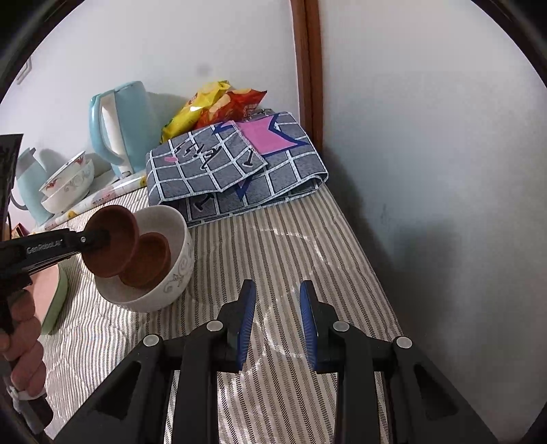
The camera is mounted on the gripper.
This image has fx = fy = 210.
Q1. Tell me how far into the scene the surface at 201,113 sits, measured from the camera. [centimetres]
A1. 35.3 cm.

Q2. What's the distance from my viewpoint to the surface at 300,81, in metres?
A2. 0.433 m.

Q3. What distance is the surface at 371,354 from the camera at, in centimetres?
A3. 6.5 cm.

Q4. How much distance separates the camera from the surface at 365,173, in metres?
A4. 0.382 m.

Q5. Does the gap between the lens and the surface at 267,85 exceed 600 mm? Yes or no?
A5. No.

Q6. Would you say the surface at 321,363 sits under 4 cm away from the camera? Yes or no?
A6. No.

